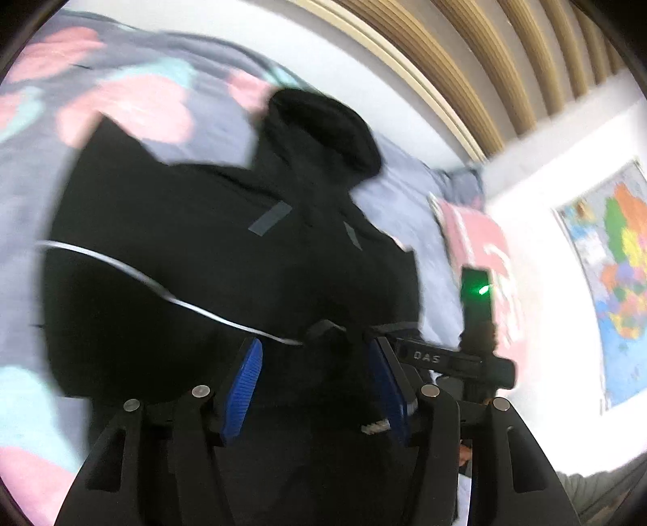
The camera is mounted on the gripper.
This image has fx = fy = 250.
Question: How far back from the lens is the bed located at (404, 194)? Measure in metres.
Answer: Close to 0.656 metres.

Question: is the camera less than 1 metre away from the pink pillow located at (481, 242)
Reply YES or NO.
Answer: YES

